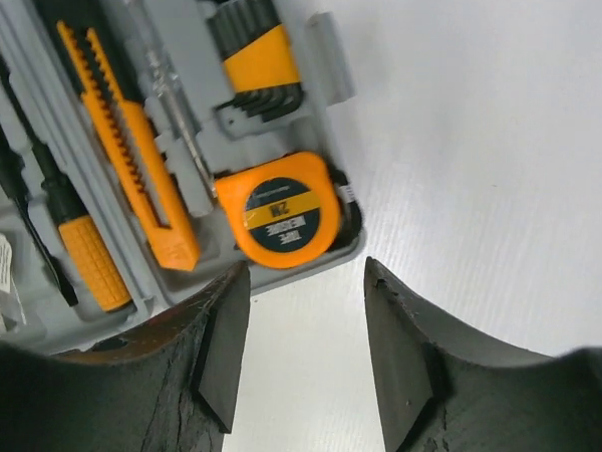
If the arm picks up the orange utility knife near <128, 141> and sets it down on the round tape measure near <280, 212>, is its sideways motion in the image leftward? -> no
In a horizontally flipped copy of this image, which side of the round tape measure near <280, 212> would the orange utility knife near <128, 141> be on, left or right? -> right
